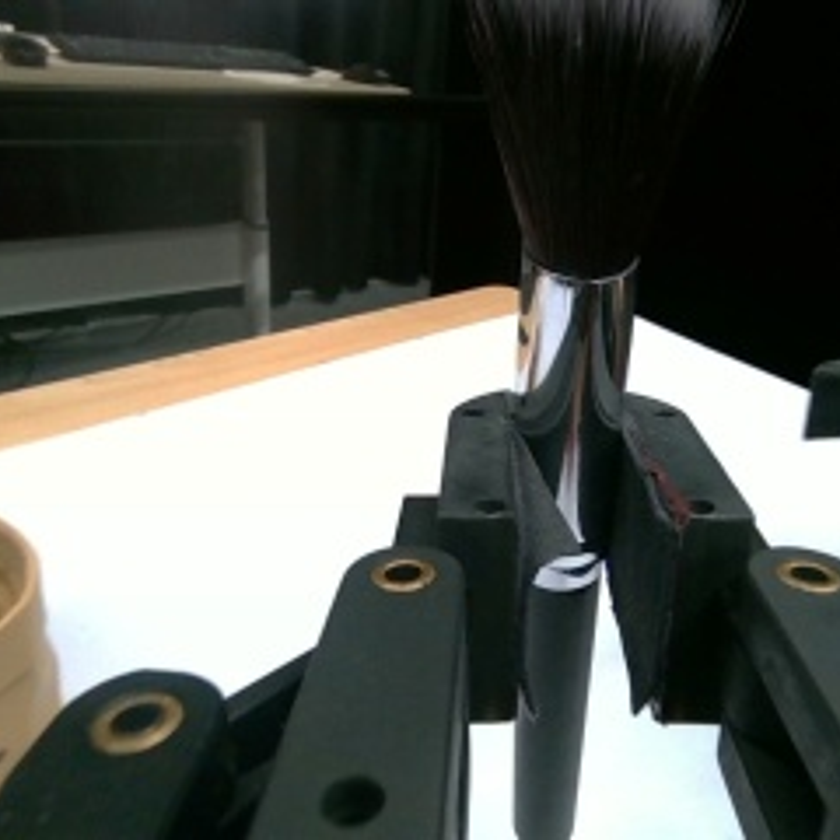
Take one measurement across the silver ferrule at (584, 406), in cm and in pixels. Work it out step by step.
True span ≈ 1.3 cm
Edge pixels: (518, 403), (622, 409)
Apparent span = √((622 − 518)² + (409 − 403)²) = 104 px
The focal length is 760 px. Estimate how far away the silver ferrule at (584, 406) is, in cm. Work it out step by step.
Depth = focal length × true span / apparent span = 760 × 1.3 / 104 = 9.5 cm
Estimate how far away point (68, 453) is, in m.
0.379
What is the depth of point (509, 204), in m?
1.562
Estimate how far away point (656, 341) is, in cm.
60.3
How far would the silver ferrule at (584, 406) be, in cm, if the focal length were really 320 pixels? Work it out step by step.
Depth = focal length × true span / apparent span = 320 × 1.3 / 104 = 4.0 cm
